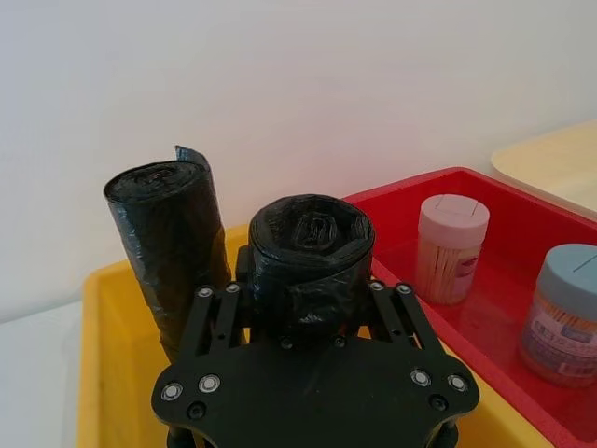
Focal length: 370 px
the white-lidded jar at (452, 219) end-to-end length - 0.09 meters
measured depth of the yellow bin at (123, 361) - 0.26 meters
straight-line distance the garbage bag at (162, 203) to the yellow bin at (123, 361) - 0.16 meters
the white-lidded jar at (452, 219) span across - 0.04 meters
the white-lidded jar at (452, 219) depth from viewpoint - 0.27 meters
